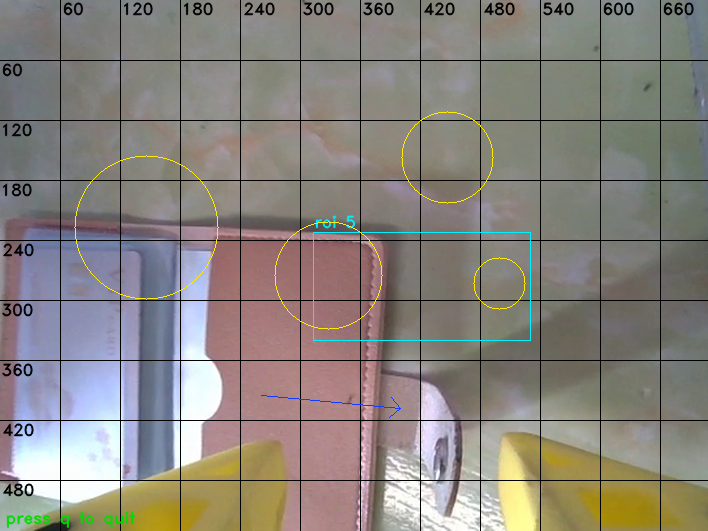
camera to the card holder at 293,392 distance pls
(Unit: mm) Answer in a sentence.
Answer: The card holder at 293,392 has a depth from the camera of 164 mm.
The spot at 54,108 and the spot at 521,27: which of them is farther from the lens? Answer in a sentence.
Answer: Given the spot at 54,108 and the spot at 521,27, the farther one from the lens is the spot at 54,108.
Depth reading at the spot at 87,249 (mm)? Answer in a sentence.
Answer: The range from the camera to the spot at 87,249 is 188 mm.
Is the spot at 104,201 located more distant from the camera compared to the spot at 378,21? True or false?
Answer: True
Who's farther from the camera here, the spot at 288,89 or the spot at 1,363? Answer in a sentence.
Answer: Of the spot at 288,89 and the spot at 1,363, the one sitting further away is the spot at 1,363.
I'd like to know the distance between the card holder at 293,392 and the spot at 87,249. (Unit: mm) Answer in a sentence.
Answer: The estimated distance from the spot at 87,249 to the card holder at 293,392 is 93 mm.
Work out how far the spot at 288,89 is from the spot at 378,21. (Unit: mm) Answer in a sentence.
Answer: The distance from the spot at 288,89 to the spot at 378,21 is 36 mm.
